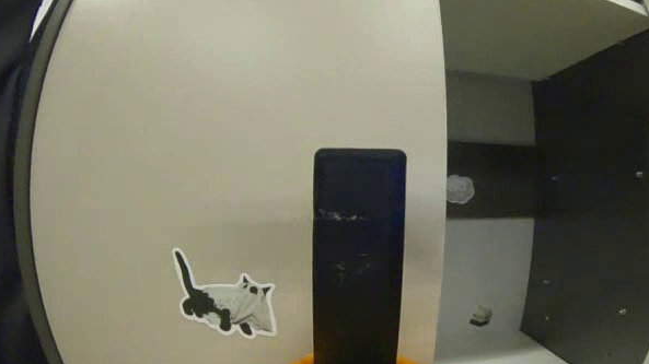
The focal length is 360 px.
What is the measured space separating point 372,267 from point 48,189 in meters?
0.20

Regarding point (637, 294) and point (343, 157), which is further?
point (637, 294)

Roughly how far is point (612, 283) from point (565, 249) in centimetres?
10.3

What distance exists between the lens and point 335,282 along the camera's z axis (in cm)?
11.1

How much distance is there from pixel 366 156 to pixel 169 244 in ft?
0.40

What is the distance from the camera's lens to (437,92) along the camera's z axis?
16.9cm

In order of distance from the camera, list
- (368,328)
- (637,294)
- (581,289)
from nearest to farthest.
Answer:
(368,328) < (637,294) < (581,289)

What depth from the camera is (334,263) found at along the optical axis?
0.11 meters

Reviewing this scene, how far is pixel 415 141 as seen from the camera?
6.52 inches

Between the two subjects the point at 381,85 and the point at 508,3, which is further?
the point at 508,3

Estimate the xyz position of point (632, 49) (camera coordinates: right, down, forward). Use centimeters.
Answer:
(31.8, -16.2, 23.4)

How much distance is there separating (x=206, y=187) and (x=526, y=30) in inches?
14.80

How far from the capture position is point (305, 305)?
6.53 inches

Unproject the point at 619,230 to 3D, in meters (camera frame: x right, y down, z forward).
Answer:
(0.307, 0.057, 0.266)

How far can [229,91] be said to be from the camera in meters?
0.18

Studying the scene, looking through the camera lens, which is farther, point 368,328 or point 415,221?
point 415,221

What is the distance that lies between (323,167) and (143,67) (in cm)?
14.4

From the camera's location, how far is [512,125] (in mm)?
466

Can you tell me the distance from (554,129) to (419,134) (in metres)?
0.36

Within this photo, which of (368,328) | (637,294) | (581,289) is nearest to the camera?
(368,328)

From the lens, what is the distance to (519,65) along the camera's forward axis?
1.346 ft

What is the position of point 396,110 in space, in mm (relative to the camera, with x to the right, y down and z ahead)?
(36, -41, 169)

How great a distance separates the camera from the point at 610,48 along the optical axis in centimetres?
27.1
